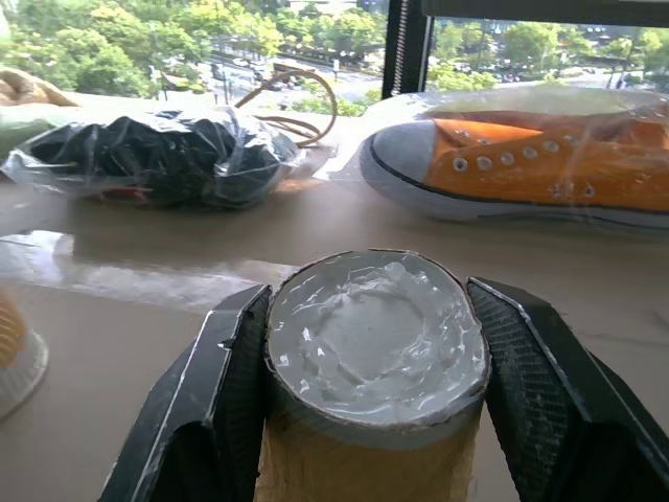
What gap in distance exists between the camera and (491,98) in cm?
35.7

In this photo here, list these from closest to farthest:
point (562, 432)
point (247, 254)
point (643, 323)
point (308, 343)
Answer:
point (562, 432) → point (308, 343) → point (643, 323) → point (247, 254)

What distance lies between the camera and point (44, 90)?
50.4 cm

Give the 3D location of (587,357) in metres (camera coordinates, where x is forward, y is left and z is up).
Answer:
(0.066, -0.041, -0.017)

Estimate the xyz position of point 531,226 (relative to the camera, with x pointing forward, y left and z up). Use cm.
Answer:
(30.0, -14.7, 1.8)

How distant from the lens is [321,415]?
73 millimetres

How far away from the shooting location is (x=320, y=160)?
1.268ft

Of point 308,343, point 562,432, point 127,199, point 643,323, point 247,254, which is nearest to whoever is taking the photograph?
point 562,432

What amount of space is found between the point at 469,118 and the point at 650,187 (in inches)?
5.21

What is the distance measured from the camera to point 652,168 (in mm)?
281

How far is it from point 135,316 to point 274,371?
16.1 cm

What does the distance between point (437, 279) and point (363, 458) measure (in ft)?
0.146

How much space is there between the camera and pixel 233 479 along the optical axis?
66mm

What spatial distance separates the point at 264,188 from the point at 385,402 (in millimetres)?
270

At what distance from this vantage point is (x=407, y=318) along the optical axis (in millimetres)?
92

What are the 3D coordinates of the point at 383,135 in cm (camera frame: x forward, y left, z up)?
(32.8, -4.3, 9.1)

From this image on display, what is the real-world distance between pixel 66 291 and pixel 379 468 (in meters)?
0.221

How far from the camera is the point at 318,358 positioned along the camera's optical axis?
84 millimetres

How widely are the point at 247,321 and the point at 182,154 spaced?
255 millimetres

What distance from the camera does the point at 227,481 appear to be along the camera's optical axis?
6.4 cm

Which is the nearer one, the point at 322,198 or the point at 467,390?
the point at 467,390

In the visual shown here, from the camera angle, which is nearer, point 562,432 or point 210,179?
point 562,432

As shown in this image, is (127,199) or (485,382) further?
(127,199)
